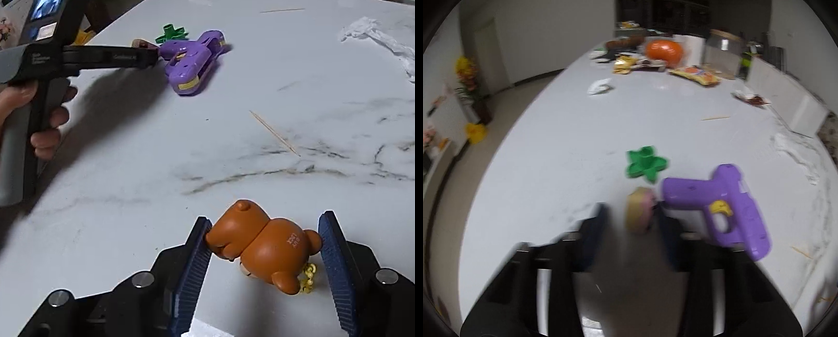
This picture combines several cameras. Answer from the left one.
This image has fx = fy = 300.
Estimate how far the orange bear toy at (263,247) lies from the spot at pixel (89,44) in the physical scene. 49.6 cm
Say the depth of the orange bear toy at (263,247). 10.0 cm
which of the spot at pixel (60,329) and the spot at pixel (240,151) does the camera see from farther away the spot at pixel (240,151)
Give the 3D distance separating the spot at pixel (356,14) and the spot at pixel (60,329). 39.9 cm
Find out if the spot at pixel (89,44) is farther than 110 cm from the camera nope
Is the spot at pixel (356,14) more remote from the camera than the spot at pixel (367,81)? yep
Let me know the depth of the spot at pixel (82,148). 26.7 cm
